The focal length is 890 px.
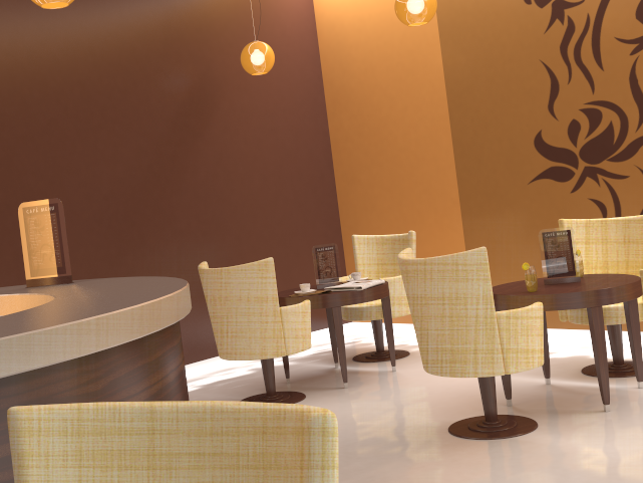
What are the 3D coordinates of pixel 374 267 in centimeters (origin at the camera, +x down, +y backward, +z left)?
(22, -780, -46)

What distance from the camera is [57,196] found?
21.7ft

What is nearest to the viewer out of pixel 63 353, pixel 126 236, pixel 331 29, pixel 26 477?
pixel 26 477

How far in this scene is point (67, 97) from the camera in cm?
674

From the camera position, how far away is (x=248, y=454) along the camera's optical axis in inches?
65.4

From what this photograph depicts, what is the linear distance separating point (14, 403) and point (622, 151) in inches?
215

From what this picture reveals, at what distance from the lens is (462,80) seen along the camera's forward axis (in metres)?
7.68

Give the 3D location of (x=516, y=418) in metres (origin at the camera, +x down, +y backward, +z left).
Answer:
(0.98, -5.12, -1.08)

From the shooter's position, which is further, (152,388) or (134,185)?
(134,185)

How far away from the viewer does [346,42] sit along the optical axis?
863 cm

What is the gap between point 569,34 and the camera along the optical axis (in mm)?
6913

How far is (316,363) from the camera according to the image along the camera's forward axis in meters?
7.54

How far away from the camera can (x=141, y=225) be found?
727 centimetres

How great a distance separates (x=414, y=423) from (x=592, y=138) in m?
2.87

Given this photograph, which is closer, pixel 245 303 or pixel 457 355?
pixel 457 355

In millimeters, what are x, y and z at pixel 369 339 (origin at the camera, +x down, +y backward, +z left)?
(918, -8439, -445)

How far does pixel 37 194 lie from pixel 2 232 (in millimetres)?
444

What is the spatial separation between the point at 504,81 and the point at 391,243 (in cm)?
164

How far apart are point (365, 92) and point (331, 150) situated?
0.74 meters

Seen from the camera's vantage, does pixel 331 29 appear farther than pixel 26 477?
Yes

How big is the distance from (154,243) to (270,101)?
6.38ft

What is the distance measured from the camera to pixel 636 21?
6520mm

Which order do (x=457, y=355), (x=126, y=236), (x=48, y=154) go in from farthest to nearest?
(x=126, y=236) > (x=48, y=154) > (x=457, y=355)
